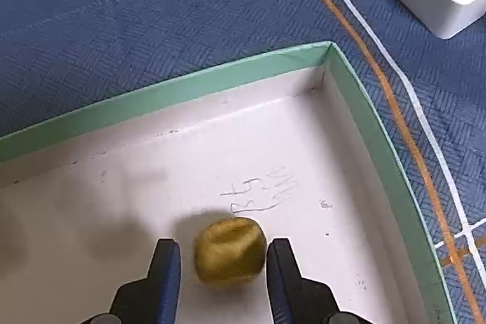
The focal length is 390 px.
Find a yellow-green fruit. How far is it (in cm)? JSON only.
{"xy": [229, 251], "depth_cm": 12.4}
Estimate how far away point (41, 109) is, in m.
0.17
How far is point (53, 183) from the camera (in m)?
0.16
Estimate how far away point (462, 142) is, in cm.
14.4
